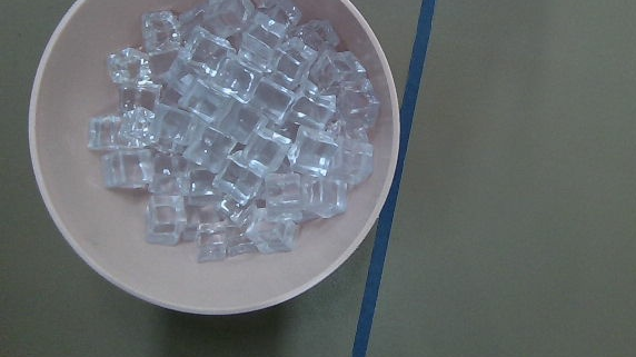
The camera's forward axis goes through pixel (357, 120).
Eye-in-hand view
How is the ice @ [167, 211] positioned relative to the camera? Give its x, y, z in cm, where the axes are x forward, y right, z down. (32.6, -12.0, 5.8)
